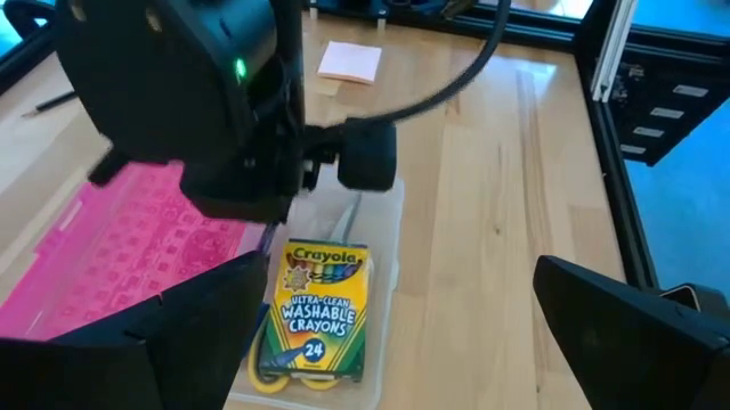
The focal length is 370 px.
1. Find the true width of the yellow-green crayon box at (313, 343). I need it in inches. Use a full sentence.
The physical width of the yellow-green crayon box at (313, 343) comes out to 2.8 in.
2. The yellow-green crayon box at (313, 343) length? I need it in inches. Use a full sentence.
The estimated length of the yellow-green crayon box at (313, 343) is 4.1 in.
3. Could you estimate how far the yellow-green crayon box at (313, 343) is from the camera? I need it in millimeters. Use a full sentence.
In this image, the depth of the yellow-green crayon box at (313, 343) is roughly 261 mm.
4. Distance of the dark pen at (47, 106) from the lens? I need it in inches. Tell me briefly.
The depth of the dark pen at (47, 106) is 17.0 in.
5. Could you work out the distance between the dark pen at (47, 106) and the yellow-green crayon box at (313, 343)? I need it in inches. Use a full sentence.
A straight line from the dark pen at (47, 106) to the yellow-green crayon box at (313, 343) would be 17.2 in long.
